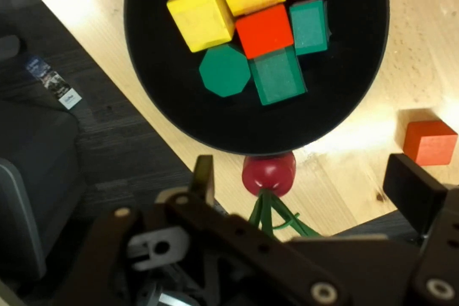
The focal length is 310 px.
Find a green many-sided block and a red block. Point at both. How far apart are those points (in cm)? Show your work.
Green many-sided block: pixel (225, 71), depth ≈ 23.2 cm
Red block: pixel (264, 30), depth ≈ 21.8 cm
Offset across the image ≈ 3.8 cm
Depth offset = 23.2 - 21.8 = 1.4 cm
Total distance = sqrt(offset across the image^2 + depth offset^2) = sqrt(3.8^2 + 1.4^2) = 4.0 cm
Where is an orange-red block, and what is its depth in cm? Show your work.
Pixel: (430, 136)
Edges: (429, 121), (431, 164)
Apparent size = sqrt((431 - 429)^2 + (164 - 121)^2) = 43 px
Actual size ≈ 4.1 cm
Distance = focal length * actual size / apparent size = 310 * 4.1 / 43 = 29.6 cm
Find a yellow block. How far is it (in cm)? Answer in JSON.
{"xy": [202, 16], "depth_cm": 21.0}
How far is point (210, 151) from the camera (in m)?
0.32
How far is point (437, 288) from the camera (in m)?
0.07
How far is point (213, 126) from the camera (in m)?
0.27
